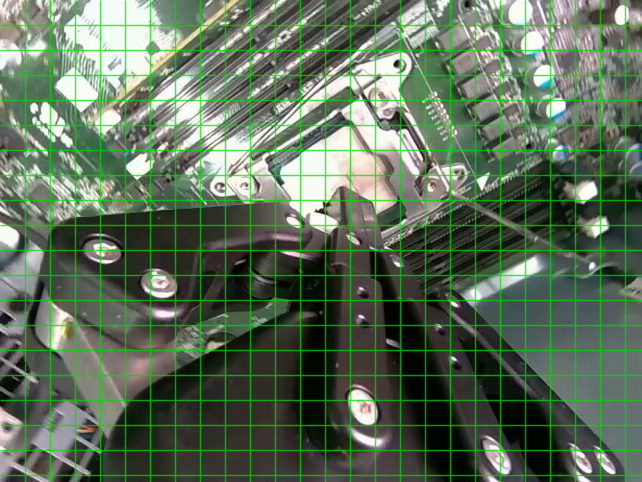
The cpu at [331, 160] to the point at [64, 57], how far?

About 4.5 in.

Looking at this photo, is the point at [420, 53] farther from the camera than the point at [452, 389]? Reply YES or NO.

YES.

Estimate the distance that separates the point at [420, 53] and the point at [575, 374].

About 5.6 in.

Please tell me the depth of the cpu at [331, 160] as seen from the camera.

About 6.7 in.

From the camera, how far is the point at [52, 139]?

About 6.9 in.

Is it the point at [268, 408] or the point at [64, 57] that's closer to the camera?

The point at [268, 408].

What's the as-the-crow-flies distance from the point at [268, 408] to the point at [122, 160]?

About 6.1 in.

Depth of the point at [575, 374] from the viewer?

About 6.1 in.

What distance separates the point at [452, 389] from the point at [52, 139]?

About 7.5 in.

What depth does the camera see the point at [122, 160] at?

About 7.1 in.

